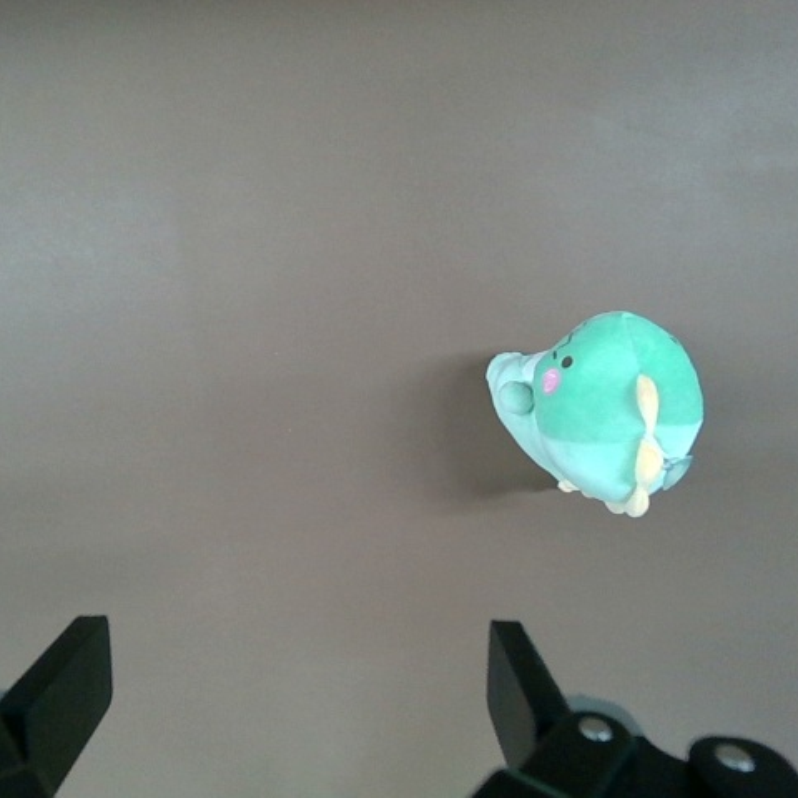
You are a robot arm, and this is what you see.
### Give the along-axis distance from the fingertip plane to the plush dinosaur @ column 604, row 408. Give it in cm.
Close to 22.8 centimeters.

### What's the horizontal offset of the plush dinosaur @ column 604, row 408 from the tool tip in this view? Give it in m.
Close to 0.168 meters right.

